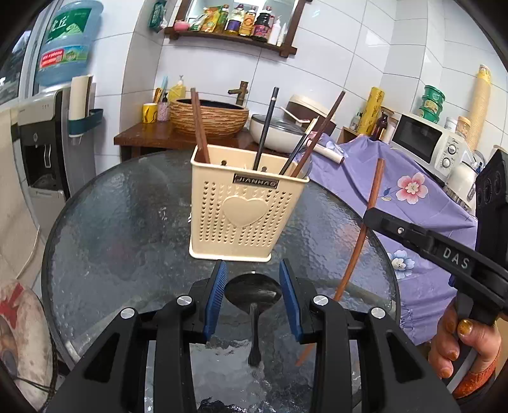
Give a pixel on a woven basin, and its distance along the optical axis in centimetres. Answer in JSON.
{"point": [210, 118], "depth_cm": 69.9}

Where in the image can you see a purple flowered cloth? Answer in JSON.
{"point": [413, 197]}

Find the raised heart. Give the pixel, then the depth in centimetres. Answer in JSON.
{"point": [246, 213], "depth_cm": 24.8}

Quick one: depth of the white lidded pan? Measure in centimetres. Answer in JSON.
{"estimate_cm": 75.7}

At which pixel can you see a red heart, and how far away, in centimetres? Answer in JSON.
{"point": null, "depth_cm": null}

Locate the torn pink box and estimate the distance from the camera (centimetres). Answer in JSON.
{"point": null, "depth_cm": null}

